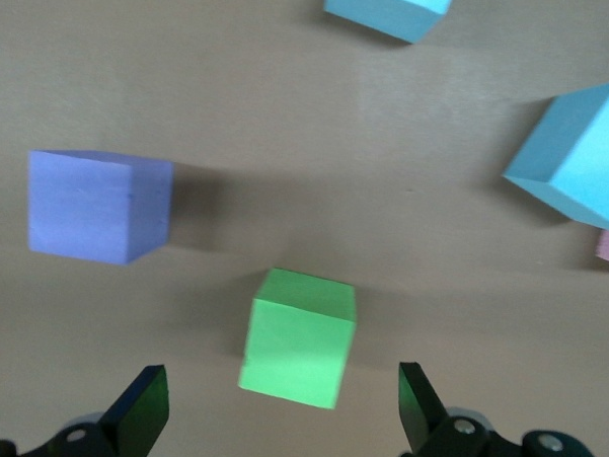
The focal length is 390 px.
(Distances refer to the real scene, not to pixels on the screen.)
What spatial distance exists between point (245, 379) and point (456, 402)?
16.9cm

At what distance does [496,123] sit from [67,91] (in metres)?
0.286

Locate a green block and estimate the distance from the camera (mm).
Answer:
[297,336], 217 mm

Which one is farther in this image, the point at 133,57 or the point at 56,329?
the point at 56,329

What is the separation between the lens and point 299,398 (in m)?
0.224

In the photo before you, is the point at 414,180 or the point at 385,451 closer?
the point at 414,180

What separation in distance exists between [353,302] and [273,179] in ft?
0.320

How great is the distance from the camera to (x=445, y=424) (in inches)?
4.19

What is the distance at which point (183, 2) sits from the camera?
0.248 meters

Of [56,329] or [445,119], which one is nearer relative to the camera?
[445,119]

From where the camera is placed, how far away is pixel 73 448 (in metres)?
0.099

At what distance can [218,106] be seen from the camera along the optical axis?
0.260 metres

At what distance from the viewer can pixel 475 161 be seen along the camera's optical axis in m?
0.256

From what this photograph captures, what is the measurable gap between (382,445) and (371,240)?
16.5cm

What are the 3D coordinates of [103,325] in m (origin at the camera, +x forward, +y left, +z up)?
(0.300, 0.153, -0.074)

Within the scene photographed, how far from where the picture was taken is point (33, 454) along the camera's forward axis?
10.4 centimetres

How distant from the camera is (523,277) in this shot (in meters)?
0.269

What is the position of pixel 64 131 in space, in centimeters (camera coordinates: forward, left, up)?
(27.2, 16.6, 6.7)
